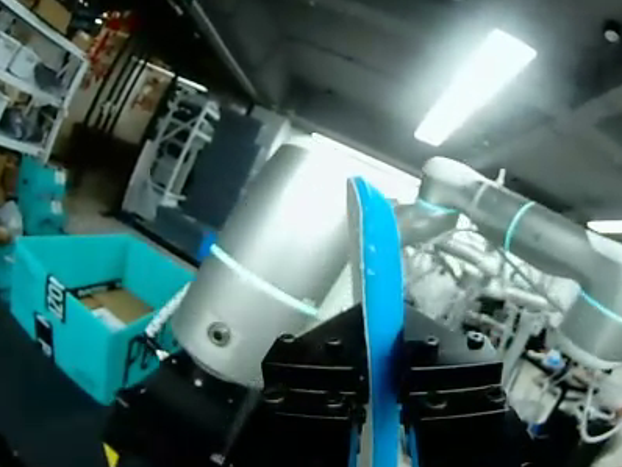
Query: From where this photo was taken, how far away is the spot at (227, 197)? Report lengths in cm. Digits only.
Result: 191.7
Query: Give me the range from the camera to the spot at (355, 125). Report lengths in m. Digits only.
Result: 4.713
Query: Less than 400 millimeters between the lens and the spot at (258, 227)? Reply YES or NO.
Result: YES.
